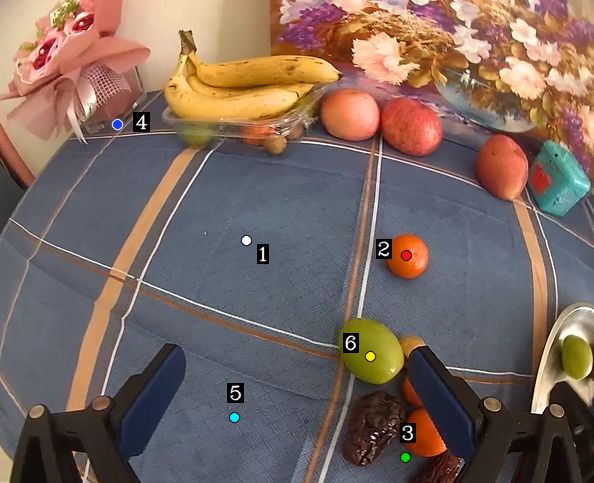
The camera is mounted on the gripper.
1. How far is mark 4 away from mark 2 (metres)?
0.511
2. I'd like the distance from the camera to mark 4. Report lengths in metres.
0.380
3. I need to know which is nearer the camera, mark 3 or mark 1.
mark 3
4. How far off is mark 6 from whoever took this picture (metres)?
0.151
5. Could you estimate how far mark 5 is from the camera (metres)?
0.156
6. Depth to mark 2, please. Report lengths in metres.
0.194
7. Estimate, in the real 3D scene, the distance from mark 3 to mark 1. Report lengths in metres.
0.222
